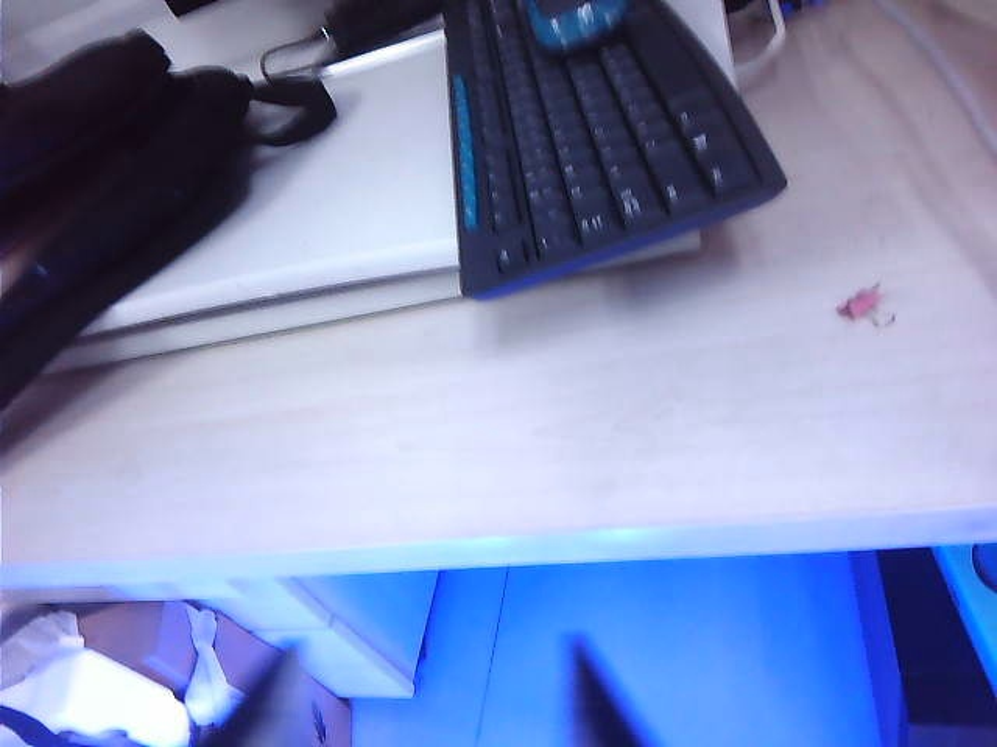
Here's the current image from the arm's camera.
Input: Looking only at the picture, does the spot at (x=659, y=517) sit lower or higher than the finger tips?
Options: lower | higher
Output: higher
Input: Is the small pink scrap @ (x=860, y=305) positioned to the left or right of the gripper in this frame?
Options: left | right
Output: right
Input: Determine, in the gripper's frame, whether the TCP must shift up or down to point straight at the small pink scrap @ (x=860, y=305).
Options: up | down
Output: down
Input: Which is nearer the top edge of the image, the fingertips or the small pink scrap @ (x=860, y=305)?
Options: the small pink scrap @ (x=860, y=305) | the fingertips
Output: the small pink scrap @ (x=860, y=305)
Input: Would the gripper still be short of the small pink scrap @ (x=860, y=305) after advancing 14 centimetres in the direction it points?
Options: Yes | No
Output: Yes
